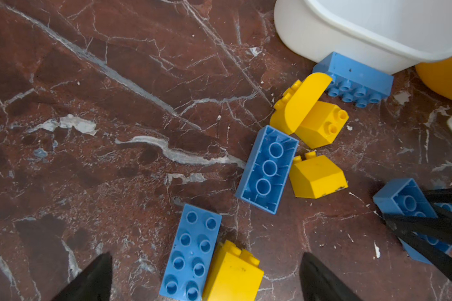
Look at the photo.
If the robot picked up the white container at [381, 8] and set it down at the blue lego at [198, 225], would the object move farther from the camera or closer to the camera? closer
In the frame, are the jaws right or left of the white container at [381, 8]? left
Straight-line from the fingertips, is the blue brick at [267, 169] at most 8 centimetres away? No.
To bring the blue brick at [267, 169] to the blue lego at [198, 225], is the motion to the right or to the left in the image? left
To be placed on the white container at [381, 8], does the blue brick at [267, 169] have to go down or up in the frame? up
